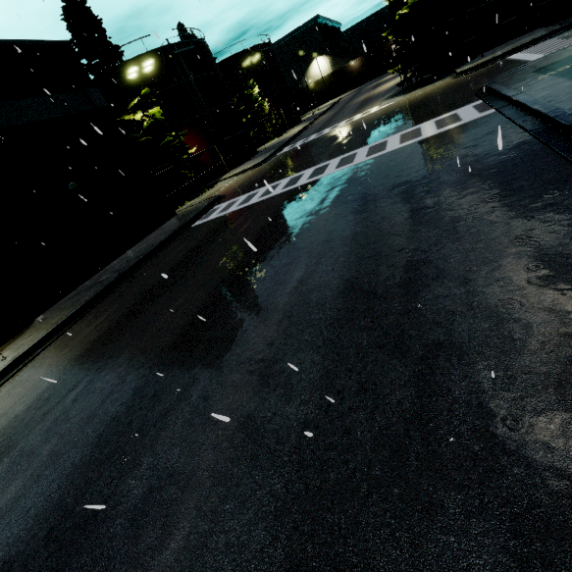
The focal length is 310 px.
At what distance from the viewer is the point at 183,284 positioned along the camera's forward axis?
9.89 m

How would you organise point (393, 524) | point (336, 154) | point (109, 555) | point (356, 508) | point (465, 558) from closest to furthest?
point (465, 558)
point (393, 524)
point (356, 508)
point (109, 555)
point (336, 154)

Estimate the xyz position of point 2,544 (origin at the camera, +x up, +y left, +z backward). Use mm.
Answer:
(-3462, 3807, -4181)

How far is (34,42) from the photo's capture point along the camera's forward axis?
16006 mm

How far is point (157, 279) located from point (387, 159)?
9640mm

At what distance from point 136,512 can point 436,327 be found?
14.1ft

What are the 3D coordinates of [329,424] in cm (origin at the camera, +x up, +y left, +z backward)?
(-158, -49, -358)

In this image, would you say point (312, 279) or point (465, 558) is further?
point (312, 279)

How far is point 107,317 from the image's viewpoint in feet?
34.2

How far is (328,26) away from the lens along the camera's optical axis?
78.6 metres

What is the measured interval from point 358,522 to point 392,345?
207 centimetres

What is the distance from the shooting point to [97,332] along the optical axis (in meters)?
9.62

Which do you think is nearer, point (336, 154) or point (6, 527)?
point (6, 527)

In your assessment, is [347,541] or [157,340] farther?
[157,340]

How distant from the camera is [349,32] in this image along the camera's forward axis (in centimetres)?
6705

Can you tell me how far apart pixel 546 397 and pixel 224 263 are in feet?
27.6

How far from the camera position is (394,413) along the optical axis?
3.36 m

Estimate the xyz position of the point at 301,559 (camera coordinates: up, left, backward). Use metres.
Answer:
(-2.30, -0.13, -2.64)

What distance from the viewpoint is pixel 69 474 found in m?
4.77

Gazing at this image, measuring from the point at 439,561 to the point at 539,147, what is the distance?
8.41 m

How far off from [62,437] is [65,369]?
3.18 metres

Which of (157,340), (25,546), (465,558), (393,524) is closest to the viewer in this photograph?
(465,558)

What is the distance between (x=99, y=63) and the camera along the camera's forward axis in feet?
78.1
